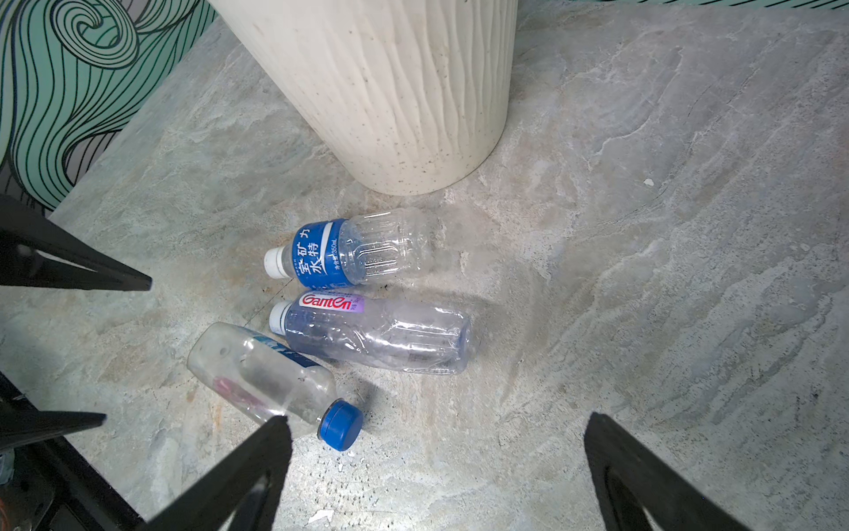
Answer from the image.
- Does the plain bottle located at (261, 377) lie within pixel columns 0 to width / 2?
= yes
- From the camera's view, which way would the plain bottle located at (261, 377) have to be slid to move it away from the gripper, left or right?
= left
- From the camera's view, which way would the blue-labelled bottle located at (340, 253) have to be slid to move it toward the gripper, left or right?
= right
